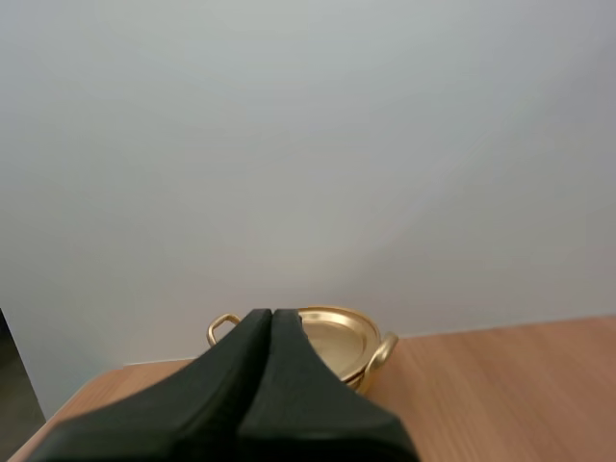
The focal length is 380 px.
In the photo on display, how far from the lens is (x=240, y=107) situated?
43.8cm

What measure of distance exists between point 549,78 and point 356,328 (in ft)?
1.195

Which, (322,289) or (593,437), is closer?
(593,437)

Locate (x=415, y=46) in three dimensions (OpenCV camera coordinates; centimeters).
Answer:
(11.4, -20.9, 42.3)

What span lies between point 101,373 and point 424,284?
0.466m

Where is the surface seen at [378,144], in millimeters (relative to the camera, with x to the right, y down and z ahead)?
(77, -102, 450)

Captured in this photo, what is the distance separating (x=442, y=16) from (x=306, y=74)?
16.4 cm

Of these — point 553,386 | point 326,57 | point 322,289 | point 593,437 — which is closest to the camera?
point 593,437

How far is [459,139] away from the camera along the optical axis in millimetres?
448

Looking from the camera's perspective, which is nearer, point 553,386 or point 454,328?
point 553,386

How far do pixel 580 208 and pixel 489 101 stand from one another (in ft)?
0.594

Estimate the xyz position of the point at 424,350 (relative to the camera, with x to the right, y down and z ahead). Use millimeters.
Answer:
(135, 148, 458)

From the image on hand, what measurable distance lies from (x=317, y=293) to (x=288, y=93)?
0.253m

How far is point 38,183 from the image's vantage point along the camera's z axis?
0.466 meters

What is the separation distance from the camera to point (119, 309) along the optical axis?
517 millimetres

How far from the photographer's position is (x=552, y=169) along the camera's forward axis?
0.455 meters

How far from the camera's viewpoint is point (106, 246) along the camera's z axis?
49.2 cm

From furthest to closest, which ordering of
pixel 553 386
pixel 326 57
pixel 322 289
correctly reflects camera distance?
pixel 322 289 → pixel 326 57 → pixel 553 386

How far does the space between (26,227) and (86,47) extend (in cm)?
24.4

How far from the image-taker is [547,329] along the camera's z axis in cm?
45.9

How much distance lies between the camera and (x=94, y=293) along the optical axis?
51.1 centimetres

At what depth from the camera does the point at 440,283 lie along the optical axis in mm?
492
